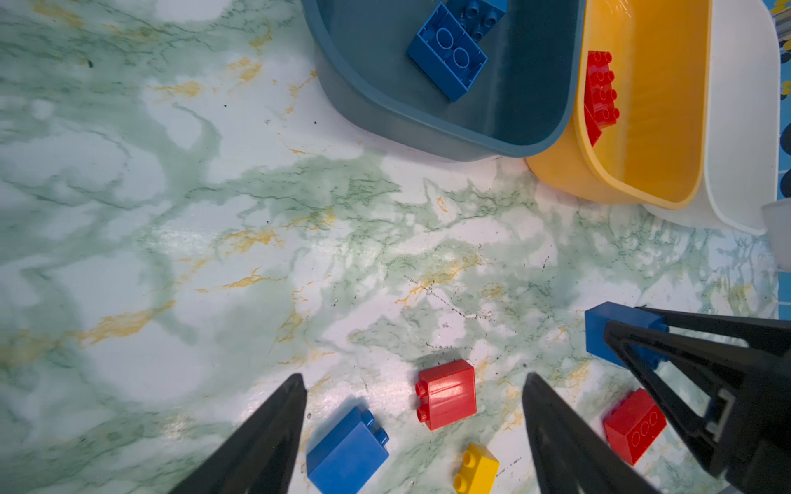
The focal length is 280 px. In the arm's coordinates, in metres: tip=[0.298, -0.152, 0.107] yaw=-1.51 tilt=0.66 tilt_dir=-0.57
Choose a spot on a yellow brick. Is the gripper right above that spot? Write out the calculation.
Yellow brick: pixel (484, 469)
Where the gripper would land: (347, 320)
Gap right in the image ≈ 0.098 m
Gap up in the image ≈ -0.109 m
Image right, in the arm's axes = (cos(yaw), sin(yaw)) = (cos(-1.51), sin(-1.51)) = (0.061, -0.998)
Image up, in the arm's axes = (-sin(yaw), cos(yaw)) = (0.998, 0.061)
Move = gap right * image right + gap up * image up = 0.098 * (0.061, -0.998) + (-0.109) * (0.998, 0.061) = (-0.103, -0.104) m
New position = tip + move = (0.298, -0.152) + (-0.103, -0.104) = (0.195, -0.256) m
Length of the move = sqrt((-0.103)^2 + (-0.104)^2) = 0.146 m
Lined up (within 0.02 m)? 0.146 >= 0.02, so no
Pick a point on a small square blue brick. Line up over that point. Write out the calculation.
Small square blue brick: pixel (605, 313)
Where the gripper would land: (347, 320)
Gap right in the image ≈ 0.186 m
Gap up in the image ≈ -0.004 m
Image right, in the arm's axes = (cos(yaw), sin(yaw)) = (cos(-1.51), sin(-1.51)) = (0.061, -0.998)
Image up, in the arm's axes = (-sin(yaw), cos(yaw)) = (0.998, 0.061)
Move = gap right * image right + gap up * image up = 0.186 * (0.061, -0.998) + (-0.004) * (0.998, 0.061) = (0.007, -0.186) m
New position = tip + move = (0.298, -0.152) + (0.007, -0.186) = (0.305, -0.338) m
Length of the move = sqrt(0.007^2 + (-0.186)^2) = 0.186 m
Lined up before moving (within 0.02 m)? 0.186 >= 0.02, so no
